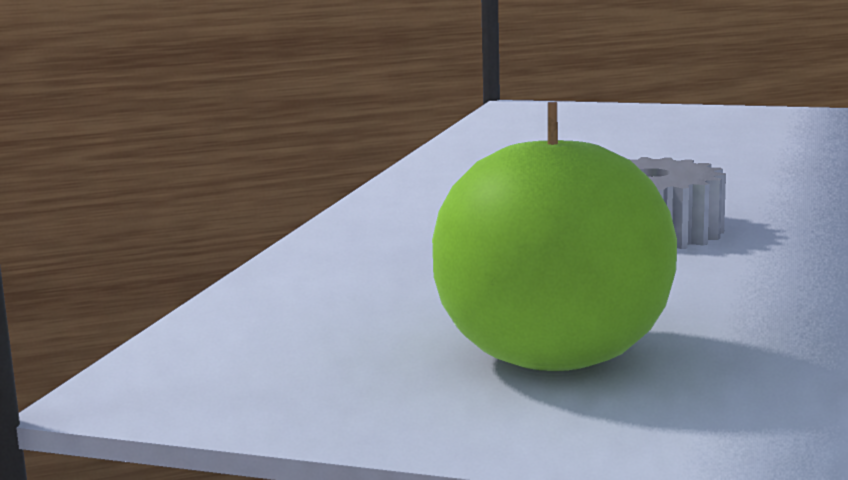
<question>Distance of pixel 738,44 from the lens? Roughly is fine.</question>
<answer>Close to 95 cm.</answer>
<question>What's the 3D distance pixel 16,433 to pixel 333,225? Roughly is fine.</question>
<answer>I'd say 18 cm.</answer>
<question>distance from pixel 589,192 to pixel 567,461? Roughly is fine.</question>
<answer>About 6 cm apart.</answer>
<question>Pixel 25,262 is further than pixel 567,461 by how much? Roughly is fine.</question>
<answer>Roughly 56 cm.</answer>
